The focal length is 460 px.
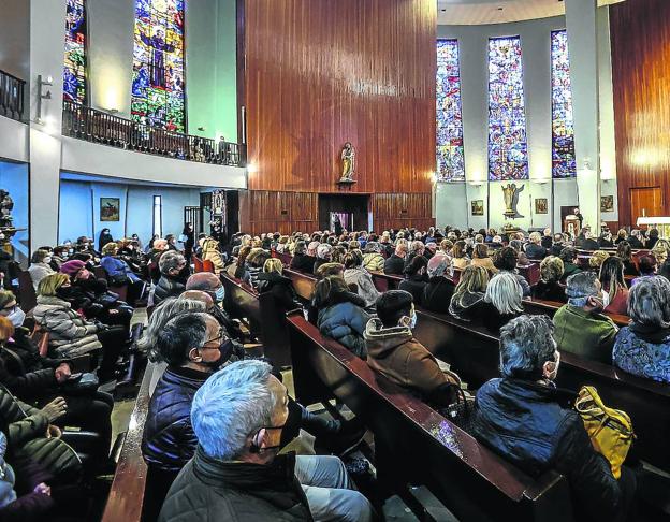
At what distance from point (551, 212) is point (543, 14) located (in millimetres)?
8726

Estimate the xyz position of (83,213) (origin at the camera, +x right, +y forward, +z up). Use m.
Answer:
(-6.70, 12.36, 1.27)

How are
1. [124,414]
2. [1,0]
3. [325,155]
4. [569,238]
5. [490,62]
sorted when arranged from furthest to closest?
[490,62], [325,155], [569,238], [1,0], [124,414]

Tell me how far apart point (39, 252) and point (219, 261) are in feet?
9.41

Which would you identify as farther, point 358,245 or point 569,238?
point 569,238

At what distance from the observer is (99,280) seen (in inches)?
204

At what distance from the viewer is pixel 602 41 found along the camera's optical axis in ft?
55.6

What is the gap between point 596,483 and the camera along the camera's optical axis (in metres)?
1.46

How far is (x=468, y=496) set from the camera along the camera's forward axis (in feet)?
4.99

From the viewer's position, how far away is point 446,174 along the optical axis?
2145cm

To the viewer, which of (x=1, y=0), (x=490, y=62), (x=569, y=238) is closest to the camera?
(x=1, y=0)

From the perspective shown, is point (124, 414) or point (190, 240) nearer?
point (124, 414)

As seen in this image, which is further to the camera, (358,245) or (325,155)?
(325,155)

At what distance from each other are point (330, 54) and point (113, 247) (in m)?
11.7

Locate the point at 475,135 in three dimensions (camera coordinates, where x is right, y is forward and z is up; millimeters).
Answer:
(6340, 21031, 5660)

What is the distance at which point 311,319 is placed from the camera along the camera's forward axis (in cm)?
436

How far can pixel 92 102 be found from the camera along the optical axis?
12039mm

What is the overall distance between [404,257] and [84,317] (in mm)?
4265

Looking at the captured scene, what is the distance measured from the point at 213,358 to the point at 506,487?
1.13 meters

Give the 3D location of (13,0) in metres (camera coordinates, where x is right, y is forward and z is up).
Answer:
(-5.07, 7.32, 4.10)

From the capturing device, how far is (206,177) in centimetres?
1291

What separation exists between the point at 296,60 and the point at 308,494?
51.5ft

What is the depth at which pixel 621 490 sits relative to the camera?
1.61m
